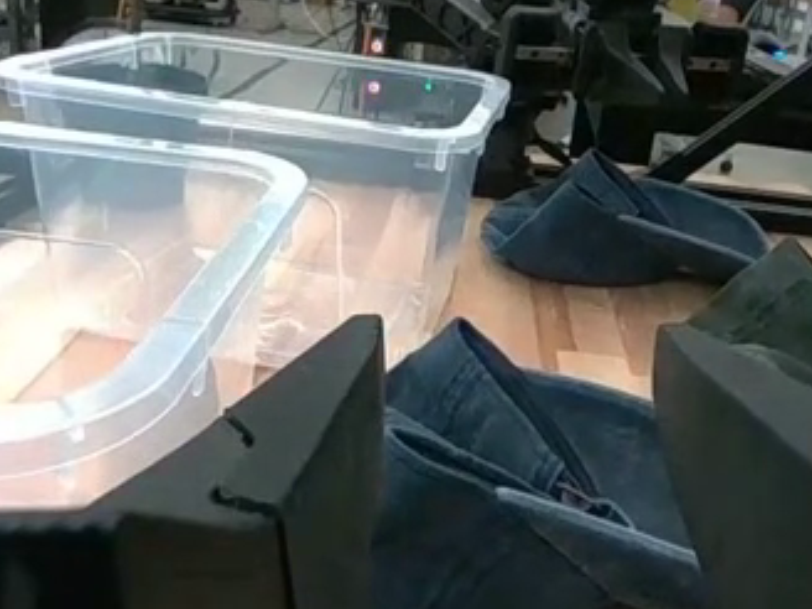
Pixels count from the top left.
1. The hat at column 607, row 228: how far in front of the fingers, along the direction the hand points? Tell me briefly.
Close to 40.8 cm.
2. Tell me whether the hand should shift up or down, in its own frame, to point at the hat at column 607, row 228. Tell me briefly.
Go down.
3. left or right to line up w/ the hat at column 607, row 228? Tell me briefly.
From what I can see, right.
